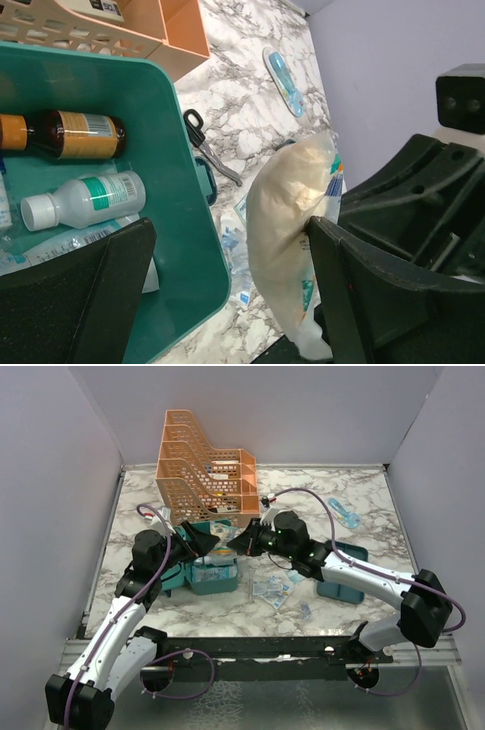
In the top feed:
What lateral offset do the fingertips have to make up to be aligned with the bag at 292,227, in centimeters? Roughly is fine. right by 3
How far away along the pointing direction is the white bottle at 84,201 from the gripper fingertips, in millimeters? 73
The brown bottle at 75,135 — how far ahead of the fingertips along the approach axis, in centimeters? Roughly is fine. 12
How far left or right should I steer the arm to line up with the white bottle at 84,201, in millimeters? left by 132
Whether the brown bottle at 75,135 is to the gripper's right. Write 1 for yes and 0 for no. 0
